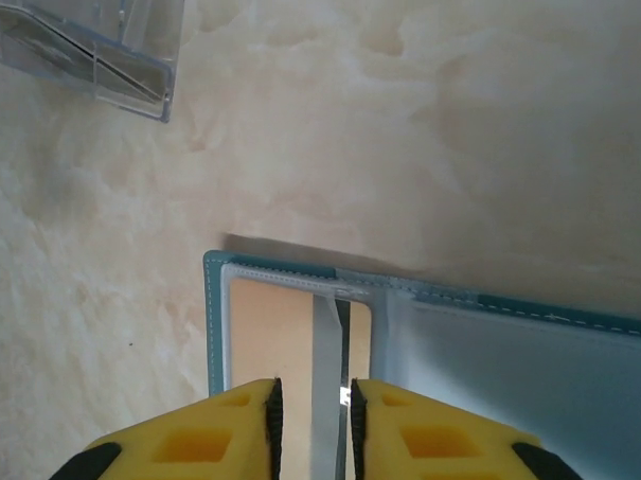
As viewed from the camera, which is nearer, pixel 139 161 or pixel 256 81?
pixel 256 81

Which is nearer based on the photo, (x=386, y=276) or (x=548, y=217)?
(x=548, y=217)

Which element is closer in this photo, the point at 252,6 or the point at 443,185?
the point at 443,185

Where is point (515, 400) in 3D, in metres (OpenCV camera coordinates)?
(0.044, 0.036, 0.094)

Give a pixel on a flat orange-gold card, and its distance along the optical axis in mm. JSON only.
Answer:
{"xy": [271, 326], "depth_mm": 138}

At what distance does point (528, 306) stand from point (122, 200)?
18.8 cm

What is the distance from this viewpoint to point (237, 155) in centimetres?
15.3

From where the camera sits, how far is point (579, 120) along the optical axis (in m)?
0.089

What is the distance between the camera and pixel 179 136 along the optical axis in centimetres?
17.3

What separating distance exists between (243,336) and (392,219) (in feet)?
0.225

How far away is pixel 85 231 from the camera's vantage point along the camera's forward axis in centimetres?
23.6

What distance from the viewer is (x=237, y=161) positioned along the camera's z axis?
153mm

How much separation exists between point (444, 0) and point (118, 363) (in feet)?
0.754

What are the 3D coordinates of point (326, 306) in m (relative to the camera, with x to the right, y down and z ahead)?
(0.002, 0.020, 0.124)

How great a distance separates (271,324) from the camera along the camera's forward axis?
5.44 inches

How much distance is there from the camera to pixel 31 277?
0.298 metres

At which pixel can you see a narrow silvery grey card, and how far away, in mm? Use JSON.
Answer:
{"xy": [326, 333], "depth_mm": 125}

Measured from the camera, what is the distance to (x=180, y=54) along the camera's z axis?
166mm
